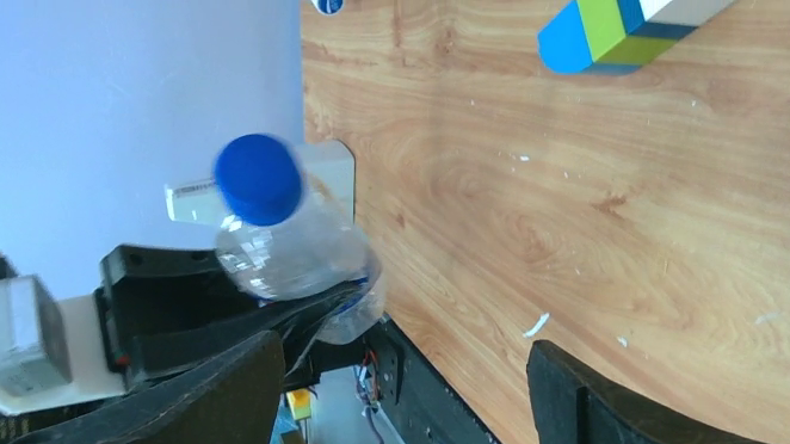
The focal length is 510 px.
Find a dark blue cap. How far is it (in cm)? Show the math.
Position in the image: (259, 178)
Endpoints: (238, 137), (280, 221)
Apparent size = sqrt((280 - 238)^2 + (221 - 137)^2) = 94 px
Real size ≈ 3.3 cm
Depth = focal length * real size / apparent size = 510 * 3.3 / 94 = 17.9 cm
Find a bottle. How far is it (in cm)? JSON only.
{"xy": [294, 248], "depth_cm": 21.9}
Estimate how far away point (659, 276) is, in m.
0.241
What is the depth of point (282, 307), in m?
0.279
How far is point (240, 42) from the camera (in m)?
0.697
